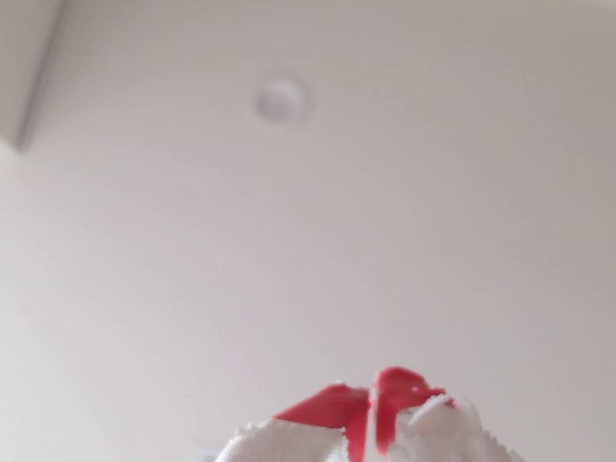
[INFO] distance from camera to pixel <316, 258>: 122 cm.
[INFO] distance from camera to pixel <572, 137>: 121 cm.
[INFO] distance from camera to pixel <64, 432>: 122 cm.
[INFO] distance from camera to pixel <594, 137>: 121 cm.
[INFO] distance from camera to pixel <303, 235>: 122 cm.
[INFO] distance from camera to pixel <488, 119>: 122 cm.
